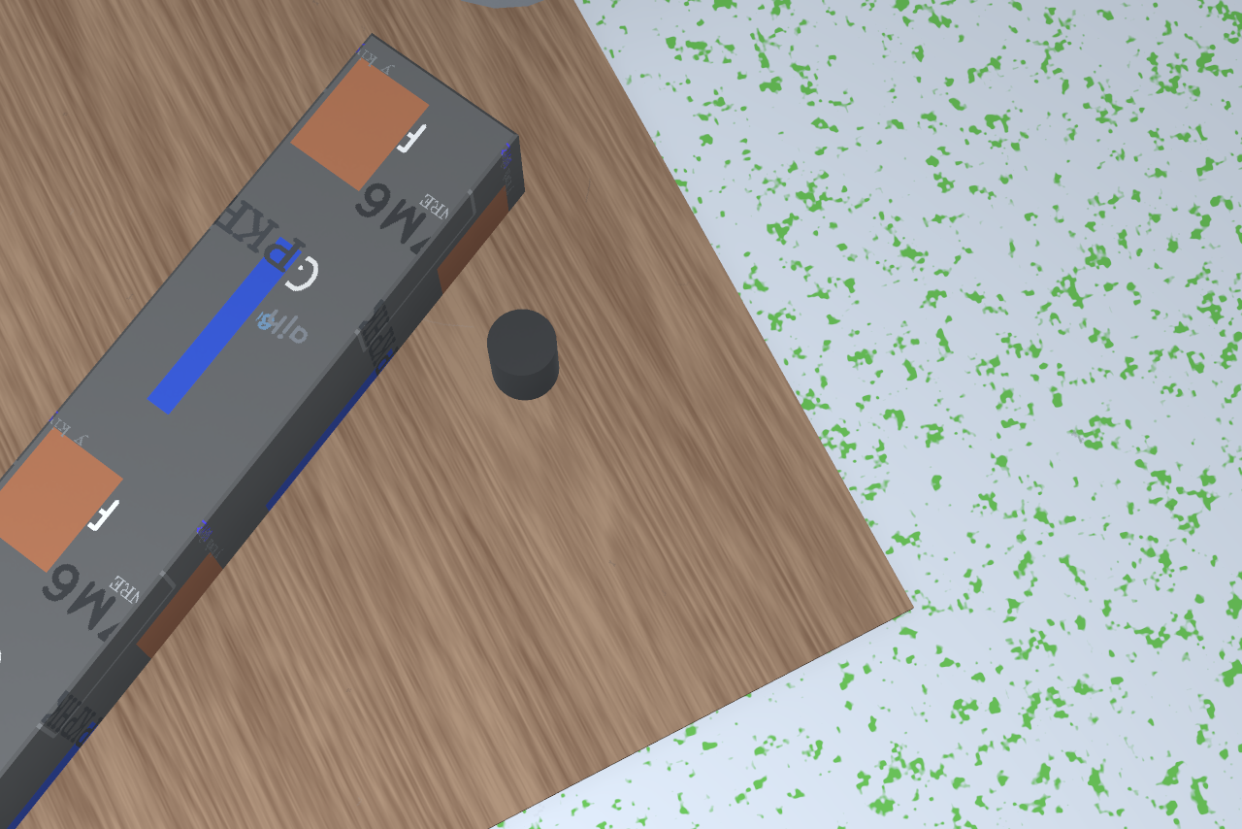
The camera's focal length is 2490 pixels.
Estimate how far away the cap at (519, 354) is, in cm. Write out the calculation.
Physical span: about 1.6 cm
Endpoints: (489, 359), (557, 349)
Span in pixels = sqrt((557 - 489)^2 + (359 - 349)^2) = 69 px
Distance from the camera = focal length * physical span / span in pixels = 2490 * 1.6 / 69 = 57.7 cm
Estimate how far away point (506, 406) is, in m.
0.611
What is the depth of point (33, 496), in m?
0.565
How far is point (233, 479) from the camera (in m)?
0.566
